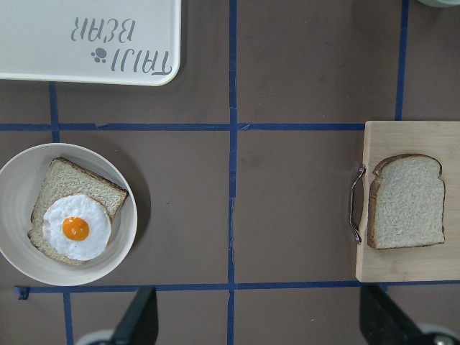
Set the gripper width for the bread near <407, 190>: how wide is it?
106 mm
